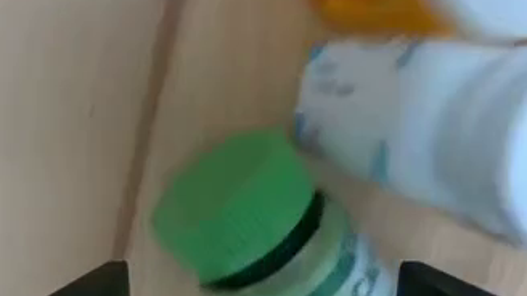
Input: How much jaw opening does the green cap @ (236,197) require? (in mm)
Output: 43 mm
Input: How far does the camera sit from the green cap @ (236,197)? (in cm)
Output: 13.1 cm
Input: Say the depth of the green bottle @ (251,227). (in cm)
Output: 13.0 cm
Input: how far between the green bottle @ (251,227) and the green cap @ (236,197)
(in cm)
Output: 0.8 cm
